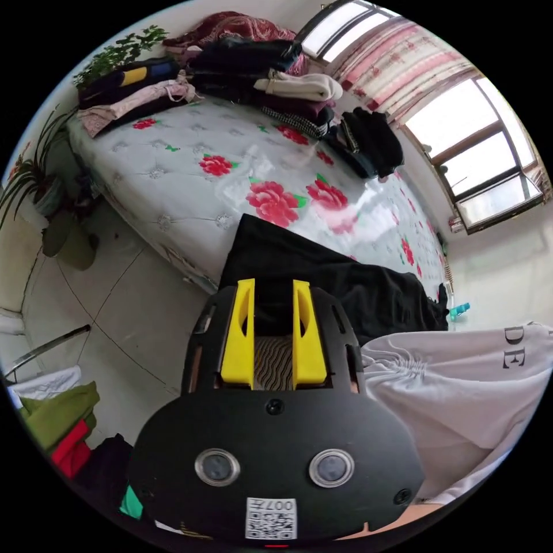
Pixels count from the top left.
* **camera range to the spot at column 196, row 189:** 24 centimeters
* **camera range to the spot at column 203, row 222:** 24 centimeters
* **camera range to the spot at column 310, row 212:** 35 centimeters
